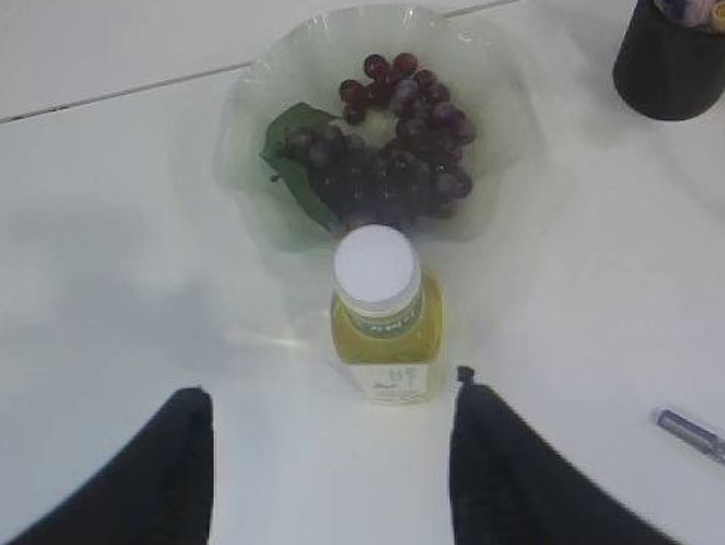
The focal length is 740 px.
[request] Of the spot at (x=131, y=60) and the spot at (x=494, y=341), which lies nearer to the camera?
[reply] the spot at (x=494, y=341)
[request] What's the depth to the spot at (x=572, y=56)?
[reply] around 60.1 cm
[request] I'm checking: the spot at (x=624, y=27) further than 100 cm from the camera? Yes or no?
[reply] no
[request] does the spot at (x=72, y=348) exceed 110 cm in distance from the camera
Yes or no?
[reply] no
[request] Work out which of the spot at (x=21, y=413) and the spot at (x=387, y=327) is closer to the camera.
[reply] the spot at (x=387, y=327)
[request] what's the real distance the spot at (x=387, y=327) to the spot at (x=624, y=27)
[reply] around 38.3 cm
